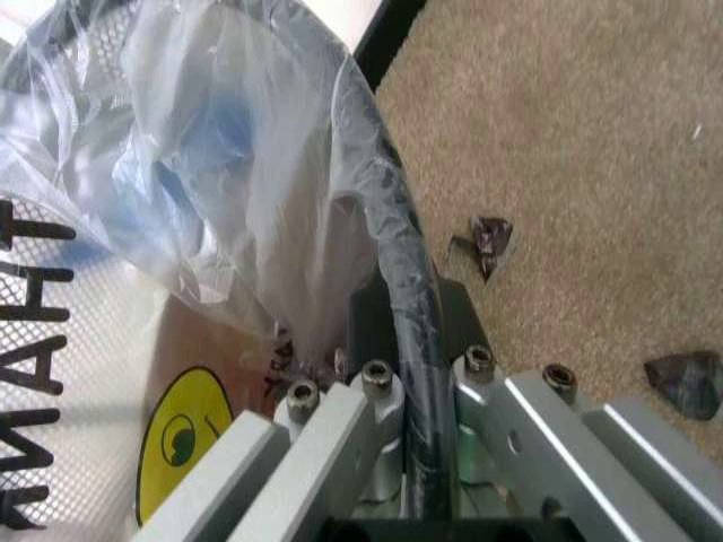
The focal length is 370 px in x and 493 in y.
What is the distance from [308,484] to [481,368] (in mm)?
49

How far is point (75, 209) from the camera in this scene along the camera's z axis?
0.527 feet

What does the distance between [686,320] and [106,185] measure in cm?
35.5

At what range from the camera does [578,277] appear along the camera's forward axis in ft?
0.974

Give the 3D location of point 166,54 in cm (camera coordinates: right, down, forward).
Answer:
(-7.2, -6.2, 13.6)

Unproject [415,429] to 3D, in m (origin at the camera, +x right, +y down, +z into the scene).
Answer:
(0.014, 0.029, 0.091)

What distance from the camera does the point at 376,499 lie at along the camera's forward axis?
9.4cm

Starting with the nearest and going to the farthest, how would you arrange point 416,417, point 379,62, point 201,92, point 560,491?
point 560,491 < point 416,417 < point 201,92 < point 379,62

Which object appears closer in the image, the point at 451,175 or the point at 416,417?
the point at 416,417

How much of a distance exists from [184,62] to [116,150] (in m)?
0.045

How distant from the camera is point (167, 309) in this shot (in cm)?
19.0

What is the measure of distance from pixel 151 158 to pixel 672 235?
33.7 cm

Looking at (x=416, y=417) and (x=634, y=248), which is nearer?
(x=416, y=417)

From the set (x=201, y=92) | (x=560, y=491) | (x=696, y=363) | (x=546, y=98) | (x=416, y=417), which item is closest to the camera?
(x=560, y=491)

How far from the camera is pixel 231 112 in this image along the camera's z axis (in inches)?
5.68

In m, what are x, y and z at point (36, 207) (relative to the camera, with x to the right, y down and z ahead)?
(-0.141, -0.022, 0.158)

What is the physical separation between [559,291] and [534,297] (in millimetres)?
20

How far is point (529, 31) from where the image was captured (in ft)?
1.164

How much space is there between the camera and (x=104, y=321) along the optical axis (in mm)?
179

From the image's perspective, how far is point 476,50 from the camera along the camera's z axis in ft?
1.272

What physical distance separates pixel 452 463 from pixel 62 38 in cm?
17.2

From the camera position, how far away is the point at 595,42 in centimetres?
31.6

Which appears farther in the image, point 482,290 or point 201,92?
point 482,290
